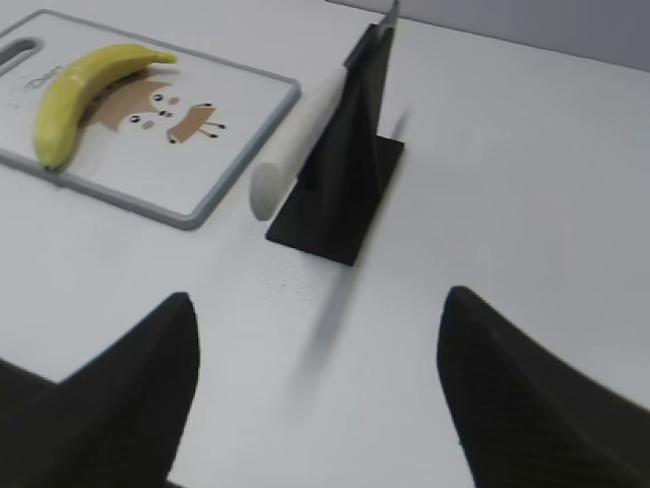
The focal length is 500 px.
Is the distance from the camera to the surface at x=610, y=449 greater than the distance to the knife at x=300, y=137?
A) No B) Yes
A

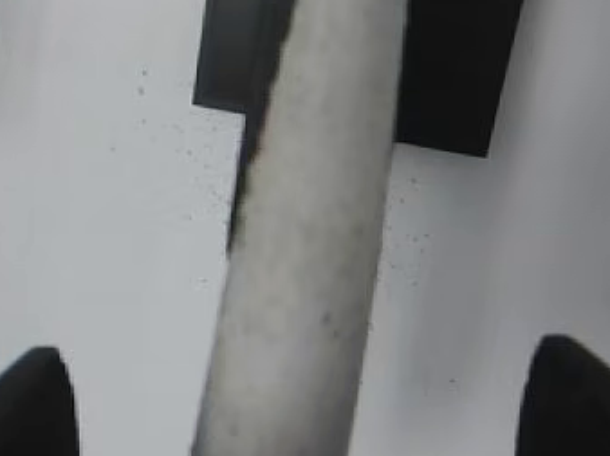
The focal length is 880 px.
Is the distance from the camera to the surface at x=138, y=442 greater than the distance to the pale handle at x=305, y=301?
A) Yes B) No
A

